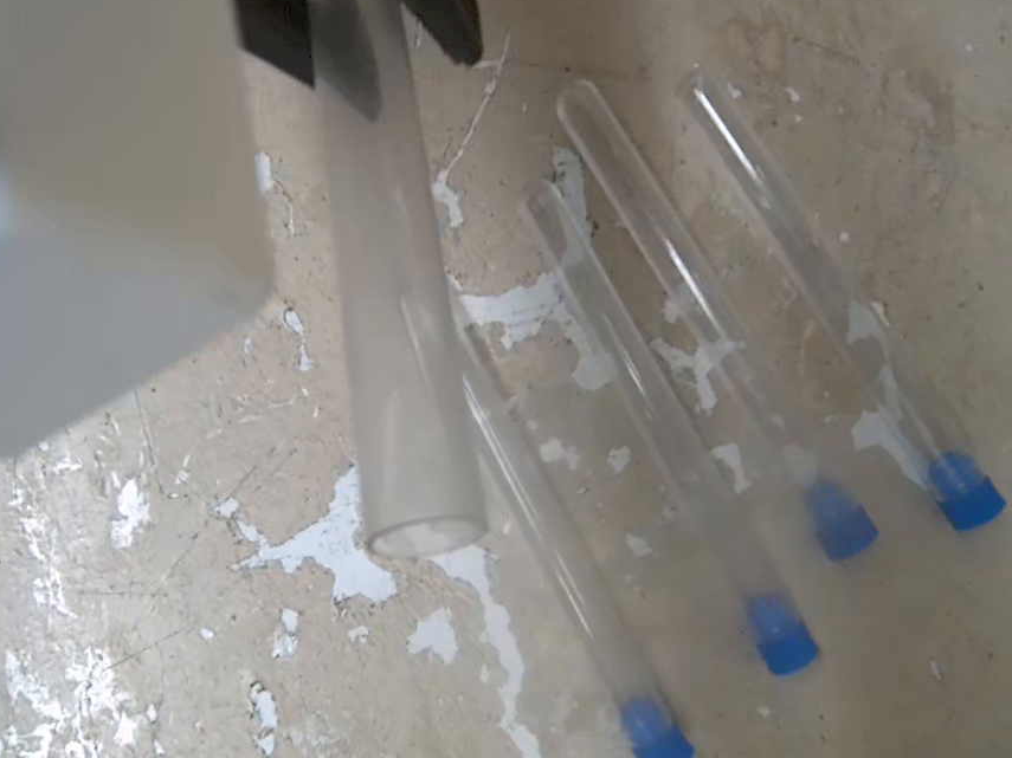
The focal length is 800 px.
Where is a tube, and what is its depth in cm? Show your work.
Pixel: (921, 421)
Edges: (687, 89), (985, 524)
Span in pixels = √((985 − 687)² + (524 − 89)²) = 527 px
Actual span ≈ 15.9 cm
Depth = focal length × actual span ÷ span in pixels = 800 × 15.9 ÷ 527 = 24.1 cm
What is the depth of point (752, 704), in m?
0.257
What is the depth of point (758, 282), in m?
0.258
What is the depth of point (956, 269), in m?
0.264
